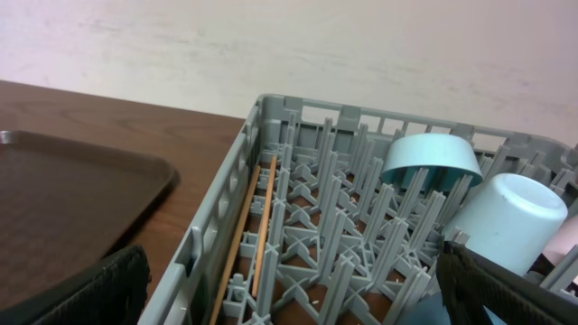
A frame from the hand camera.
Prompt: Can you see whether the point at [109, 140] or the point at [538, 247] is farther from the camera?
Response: point at [109, 140]

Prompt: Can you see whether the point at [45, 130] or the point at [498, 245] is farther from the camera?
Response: point at [45, 130]

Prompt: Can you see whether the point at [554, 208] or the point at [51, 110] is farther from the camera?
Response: point at [51, 110]

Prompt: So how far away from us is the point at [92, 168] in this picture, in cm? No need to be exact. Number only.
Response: 40

